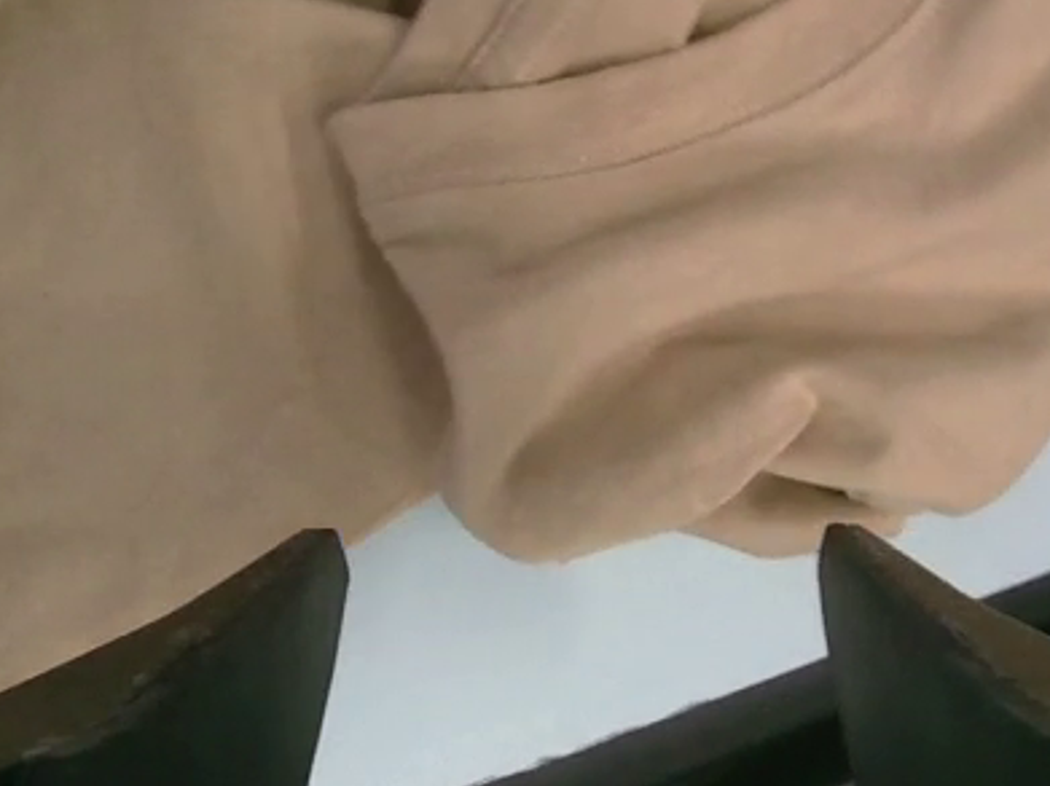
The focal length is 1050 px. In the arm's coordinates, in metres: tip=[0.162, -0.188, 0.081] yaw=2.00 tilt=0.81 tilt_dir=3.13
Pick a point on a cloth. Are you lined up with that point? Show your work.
Cloth: pixel (742, 315)
Going straight down, the gripper lands at: (461, 474)
Offset right in the picture ~ 0.056 m
Offset up in the picture ~ 0.029 m
Picture right, in the arm's axes = (cos(yaw), sin(yaw)) = (cos(2.00), sin(2.00)) = (-0.416, 0.909)
Picture up, in the arm's axes = (-sin(yaw), cos(yaw)) = (-0.909, -0.416)
Move = offset right * picture right + offset up * picture up = 0.056 * (-0.416, 0.909) + 0.029 * (-0.909, -0.416) = (-0.050, 0.039) m
New position = tip + move = (0.162, -0.188) + (-0.050, 0.039) = (0.112, -0.149) m
Distance to move = sqrt((-0.050)**2 + 0.039**2) = 0.063 m
Lined up (within 0.02 m)? 0.063 >= 0.02, so no
